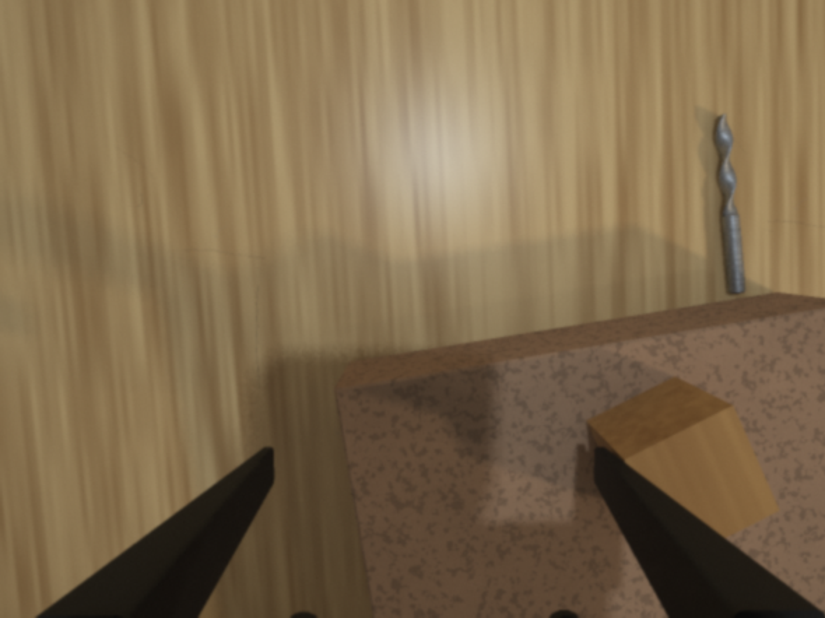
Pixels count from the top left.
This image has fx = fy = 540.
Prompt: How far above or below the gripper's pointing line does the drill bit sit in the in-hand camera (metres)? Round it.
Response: 0.07 m up in the tool frame.

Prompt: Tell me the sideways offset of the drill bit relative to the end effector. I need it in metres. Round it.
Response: Looks like 0.11 m right.

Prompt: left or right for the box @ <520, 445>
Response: The answer is right.

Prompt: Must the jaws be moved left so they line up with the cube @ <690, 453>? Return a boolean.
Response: False

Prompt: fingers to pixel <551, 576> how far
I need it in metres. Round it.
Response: 0.06 m from the fingertips.

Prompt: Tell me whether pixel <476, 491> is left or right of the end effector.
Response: The answer is right.

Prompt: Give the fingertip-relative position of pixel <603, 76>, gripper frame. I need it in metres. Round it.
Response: I'd say 0.06 m right, 0.12 m up and 0.06 m forward.

